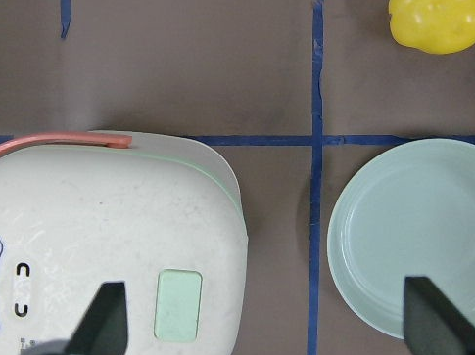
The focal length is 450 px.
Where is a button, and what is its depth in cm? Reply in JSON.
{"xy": [179, 286], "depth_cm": 26.9}
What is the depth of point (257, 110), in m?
0.443
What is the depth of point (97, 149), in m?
0.292
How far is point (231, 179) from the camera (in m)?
0.373
